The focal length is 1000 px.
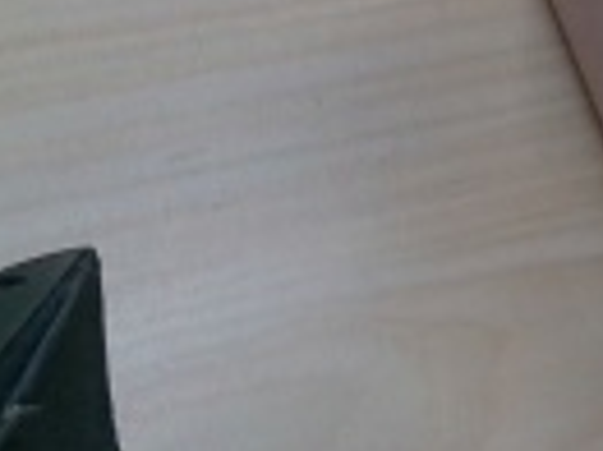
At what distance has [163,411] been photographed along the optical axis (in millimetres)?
169

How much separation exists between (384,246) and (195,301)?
0.037 metres

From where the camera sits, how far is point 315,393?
0.175m

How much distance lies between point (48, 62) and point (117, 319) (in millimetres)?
49

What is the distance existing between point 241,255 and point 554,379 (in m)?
0.063

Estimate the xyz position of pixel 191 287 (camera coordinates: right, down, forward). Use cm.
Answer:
(-1.9, 1.1, 17.6)

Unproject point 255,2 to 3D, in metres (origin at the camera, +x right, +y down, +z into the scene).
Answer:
(-0.009, -0.043, 0.196)

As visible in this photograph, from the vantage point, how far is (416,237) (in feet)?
0.617

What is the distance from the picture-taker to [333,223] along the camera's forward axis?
0.185 meters

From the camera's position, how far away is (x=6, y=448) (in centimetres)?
7.6

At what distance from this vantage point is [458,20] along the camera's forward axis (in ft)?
0.673

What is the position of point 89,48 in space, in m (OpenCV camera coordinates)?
(-0.039, -0.032, 0.186)

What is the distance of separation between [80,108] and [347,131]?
5.0cm

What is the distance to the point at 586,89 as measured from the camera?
8.03 inches

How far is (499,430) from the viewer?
7.08 inches

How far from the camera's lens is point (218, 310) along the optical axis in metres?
0.176

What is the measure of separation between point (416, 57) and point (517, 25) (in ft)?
0.081
